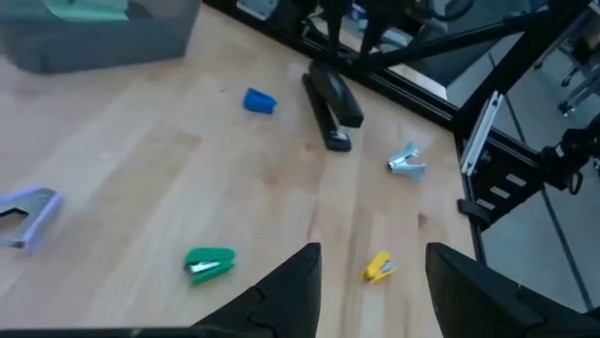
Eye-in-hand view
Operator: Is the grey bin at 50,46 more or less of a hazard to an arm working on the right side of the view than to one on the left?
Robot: Less
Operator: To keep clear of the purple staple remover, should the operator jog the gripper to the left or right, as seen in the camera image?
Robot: Right
